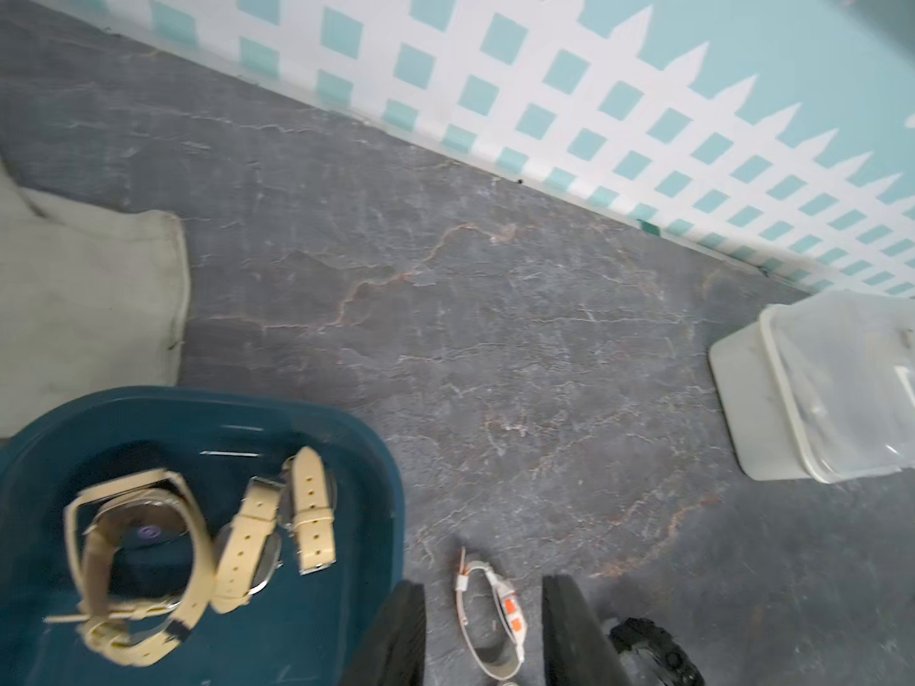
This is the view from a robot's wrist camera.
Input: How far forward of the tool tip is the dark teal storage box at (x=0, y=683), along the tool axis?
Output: 3.8 cm.
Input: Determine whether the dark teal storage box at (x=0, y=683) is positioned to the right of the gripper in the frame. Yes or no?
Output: No.
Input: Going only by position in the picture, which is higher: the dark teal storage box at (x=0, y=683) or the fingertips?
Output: The fingertips.
